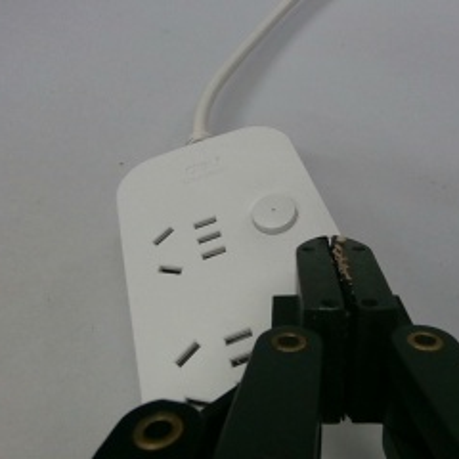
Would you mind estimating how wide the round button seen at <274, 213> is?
14 millimeters.
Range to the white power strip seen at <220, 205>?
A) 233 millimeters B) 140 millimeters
B
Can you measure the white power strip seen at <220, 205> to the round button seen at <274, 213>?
20 millimeters.
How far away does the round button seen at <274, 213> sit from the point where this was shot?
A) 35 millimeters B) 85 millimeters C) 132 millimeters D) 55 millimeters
C
